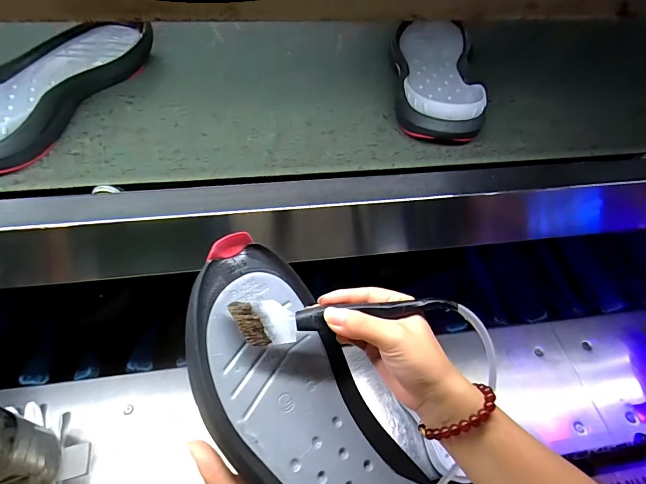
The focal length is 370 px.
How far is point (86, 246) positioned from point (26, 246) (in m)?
0.079

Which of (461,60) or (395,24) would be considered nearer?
(461,60)

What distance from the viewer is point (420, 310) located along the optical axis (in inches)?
11.59

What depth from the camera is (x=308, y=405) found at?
30.8 centimetres

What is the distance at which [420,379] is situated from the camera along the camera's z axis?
267 millimetres

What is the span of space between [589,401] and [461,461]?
1.861 ft

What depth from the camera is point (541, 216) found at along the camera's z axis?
90.5cm

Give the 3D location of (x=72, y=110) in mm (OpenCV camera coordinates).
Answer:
(-304, -159, 452)

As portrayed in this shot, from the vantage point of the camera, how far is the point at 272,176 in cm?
41.5

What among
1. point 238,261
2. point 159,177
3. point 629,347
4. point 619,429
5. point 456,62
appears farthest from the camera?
point 629,347

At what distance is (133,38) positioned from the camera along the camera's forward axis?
1.732 ft

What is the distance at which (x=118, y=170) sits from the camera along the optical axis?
0.400m

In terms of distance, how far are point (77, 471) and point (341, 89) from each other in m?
0.697

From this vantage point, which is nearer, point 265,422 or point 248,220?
point 265,422

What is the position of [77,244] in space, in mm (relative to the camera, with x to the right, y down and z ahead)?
(-394, 3, 599)

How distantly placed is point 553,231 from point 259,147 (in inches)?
30.74

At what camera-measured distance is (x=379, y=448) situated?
0.308m

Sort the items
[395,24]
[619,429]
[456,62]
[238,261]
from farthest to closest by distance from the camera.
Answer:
1. [619,429]
2. [395,24]
3. [456,62]
4. [238,261]

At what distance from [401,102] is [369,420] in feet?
1.166

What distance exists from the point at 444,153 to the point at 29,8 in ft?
1.313

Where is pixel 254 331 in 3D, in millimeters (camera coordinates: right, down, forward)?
(-53, 70, 289)

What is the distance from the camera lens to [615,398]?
69.2cm
